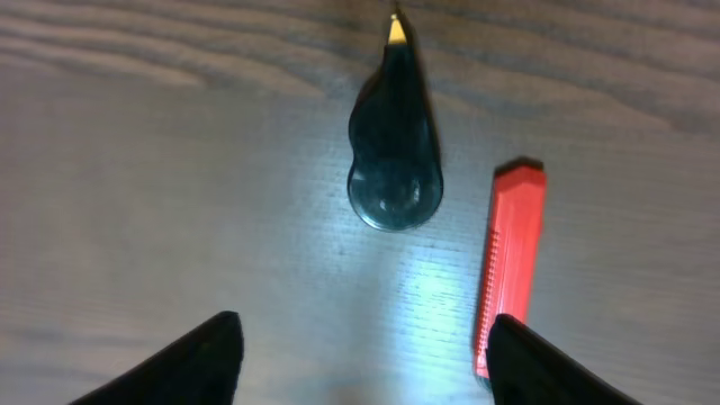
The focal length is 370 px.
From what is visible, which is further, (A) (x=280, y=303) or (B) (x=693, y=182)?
(A) (x=280, y=303)

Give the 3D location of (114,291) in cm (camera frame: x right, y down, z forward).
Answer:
(-17.1, 6.1, 24.9)

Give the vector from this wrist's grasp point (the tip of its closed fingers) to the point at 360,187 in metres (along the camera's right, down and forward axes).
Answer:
(0.000, -0.041, 0.079)

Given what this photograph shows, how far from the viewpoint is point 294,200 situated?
0.669 ft

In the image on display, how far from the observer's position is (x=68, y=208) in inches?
8.85

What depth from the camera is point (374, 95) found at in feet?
0.532

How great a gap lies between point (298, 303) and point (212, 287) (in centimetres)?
5.8

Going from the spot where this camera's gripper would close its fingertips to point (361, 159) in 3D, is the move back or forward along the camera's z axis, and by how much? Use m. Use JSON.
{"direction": "forward", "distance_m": 0.074}

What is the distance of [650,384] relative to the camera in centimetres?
22.8

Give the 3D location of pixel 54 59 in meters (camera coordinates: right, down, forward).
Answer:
(-0.159, -0.074, 0.187)

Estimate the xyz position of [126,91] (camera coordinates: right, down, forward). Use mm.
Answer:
(-123, -58, 189)

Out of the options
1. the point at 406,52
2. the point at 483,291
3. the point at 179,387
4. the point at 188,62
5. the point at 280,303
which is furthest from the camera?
the point at 280,303

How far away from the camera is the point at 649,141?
0.169m

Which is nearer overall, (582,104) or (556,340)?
(582,104)

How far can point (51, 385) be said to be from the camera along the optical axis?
0.990 ft

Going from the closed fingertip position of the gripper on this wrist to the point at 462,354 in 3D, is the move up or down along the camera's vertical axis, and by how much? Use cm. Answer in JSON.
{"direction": "down", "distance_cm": 6.5}

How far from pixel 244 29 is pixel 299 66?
0.030 meters

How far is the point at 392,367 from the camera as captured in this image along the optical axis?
0.248 meters

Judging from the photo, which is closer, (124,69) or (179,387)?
(179,387)

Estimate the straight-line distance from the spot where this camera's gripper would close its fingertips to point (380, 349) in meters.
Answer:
0.160

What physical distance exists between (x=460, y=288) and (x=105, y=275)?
0.233 meters

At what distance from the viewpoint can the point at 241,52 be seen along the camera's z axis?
0.174m

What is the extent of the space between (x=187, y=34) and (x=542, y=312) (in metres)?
0.244

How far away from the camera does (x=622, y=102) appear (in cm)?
16.4

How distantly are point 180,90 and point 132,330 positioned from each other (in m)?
0.184

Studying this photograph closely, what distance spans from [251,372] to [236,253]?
103 millimetres

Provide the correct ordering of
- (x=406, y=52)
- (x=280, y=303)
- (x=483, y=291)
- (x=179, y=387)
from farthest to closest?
(x=280, y=303), (x=483, y=291), (x=406, y=52), (x=179, y=387)
